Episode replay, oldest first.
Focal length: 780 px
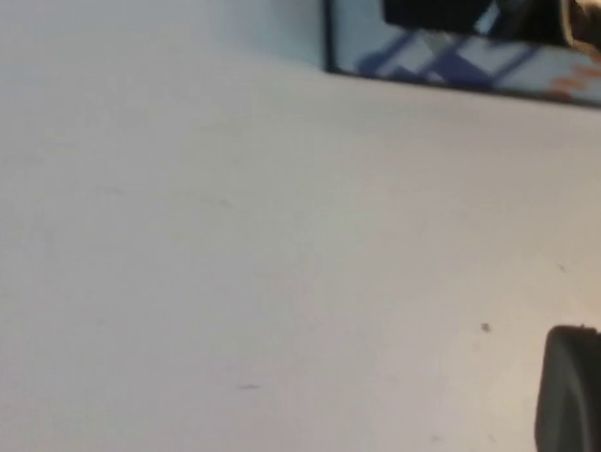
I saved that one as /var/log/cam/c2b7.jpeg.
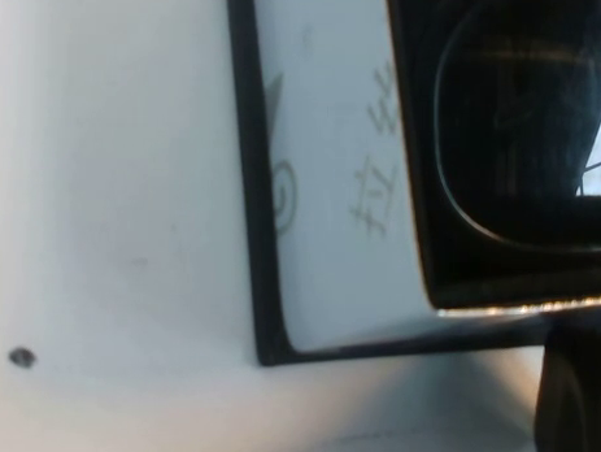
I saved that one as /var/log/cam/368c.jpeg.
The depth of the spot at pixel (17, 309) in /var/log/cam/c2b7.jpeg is 210 millimeters.
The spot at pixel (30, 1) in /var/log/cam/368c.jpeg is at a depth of 110 millimeters.
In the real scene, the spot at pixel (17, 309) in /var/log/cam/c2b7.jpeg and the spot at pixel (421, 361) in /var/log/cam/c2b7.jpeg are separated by 121 millimeters, point to point.
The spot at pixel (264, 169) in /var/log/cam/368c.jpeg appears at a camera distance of 116 millimeters.
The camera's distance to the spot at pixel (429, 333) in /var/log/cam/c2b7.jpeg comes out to 250 millimeters.
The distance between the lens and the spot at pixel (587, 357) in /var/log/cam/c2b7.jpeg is 97 millimeters.
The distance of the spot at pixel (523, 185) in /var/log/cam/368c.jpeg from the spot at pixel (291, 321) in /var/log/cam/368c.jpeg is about 37 millimeters.
